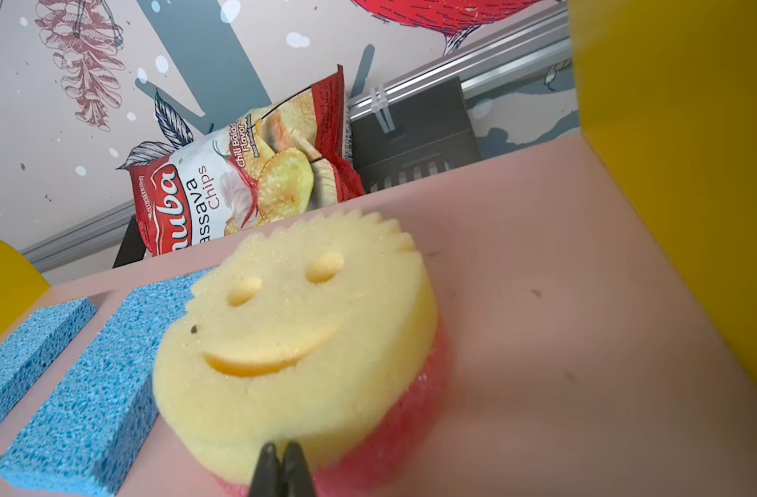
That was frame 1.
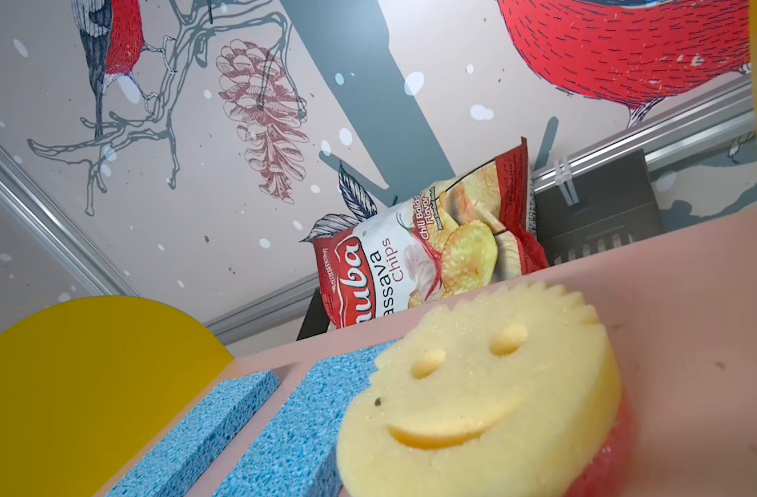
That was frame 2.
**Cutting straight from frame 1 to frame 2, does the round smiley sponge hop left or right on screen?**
right

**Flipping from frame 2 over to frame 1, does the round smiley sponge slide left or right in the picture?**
left

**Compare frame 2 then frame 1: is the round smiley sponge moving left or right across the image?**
left

